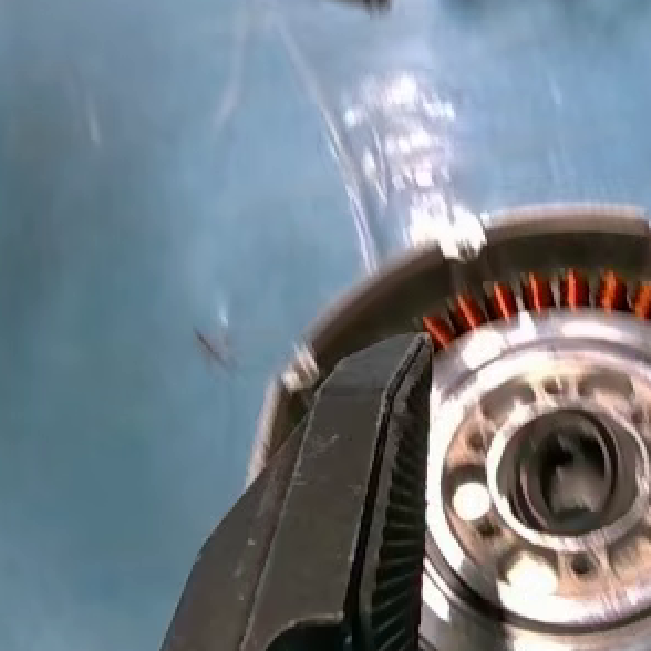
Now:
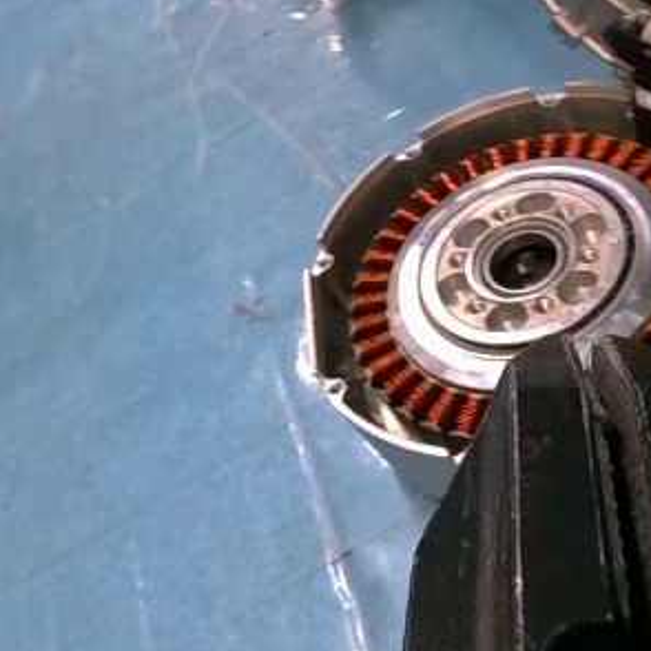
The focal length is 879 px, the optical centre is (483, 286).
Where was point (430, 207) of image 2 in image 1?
[468, 330]
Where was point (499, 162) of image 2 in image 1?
[575, 299]
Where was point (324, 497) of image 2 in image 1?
hidden
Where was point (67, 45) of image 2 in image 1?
out of view
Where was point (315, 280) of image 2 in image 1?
[285, 393]
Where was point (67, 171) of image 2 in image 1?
[68, 73]
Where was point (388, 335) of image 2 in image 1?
hidden
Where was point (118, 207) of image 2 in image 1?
[108, 142]
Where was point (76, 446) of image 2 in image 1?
out of view
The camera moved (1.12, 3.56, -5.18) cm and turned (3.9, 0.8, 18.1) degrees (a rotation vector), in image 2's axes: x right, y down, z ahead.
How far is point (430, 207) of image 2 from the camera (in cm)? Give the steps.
In image 1: (468, 330)
Lens distortion: small
Without the rotation = (468, 330) rotated by (-3.9, -0.8, -18.1) degrees = (480, 394)
Disparity in y = 394 - 207 = 187 px
Pixels from centre = 394 - 286 = 108 px
Depth = (focal length · move down - pixels from centre · move ahead) / disparity = (879 · 3.56 - 108 · (-5.18)) / 187 = (3129.24 - (-559.44)) / 187 = 3688.68 / 187 = 19.7 cm
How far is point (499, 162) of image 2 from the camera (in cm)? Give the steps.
In image 1: (575, 299)
Lens distortion: small
Without the rotation = (575, 299) rotated by (-3.9, -0.8, -18.1) degrees = (572, 331)
Disparity in y = 331 - 162 = 169 px
Pixels from centre = 331 - 286 = 45 px
Depth = (focal length · move down - pixels from centre · move ahead) / disparity = (879 · 3.56 - 45 · (-5.18)) / 169 = (3129.24 - (-233.1)) / 169 = 3362.34 / 169 = 19.9 cm
